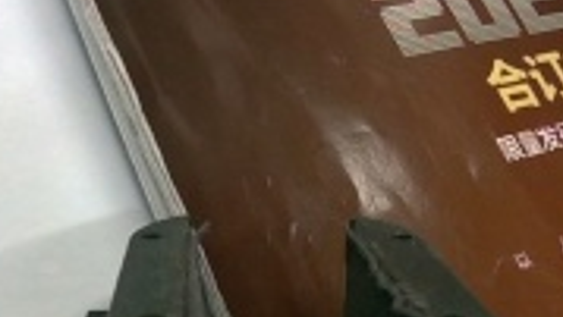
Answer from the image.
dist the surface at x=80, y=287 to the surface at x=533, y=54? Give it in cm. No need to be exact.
about 13 cm
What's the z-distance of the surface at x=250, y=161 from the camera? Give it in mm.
about 111 mm
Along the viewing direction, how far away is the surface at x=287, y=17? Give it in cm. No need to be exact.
about 14 cm
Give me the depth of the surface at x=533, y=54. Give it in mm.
about 174 mm
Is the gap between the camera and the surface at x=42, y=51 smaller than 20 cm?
yes
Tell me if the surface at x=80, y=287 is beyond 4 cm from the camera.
yes
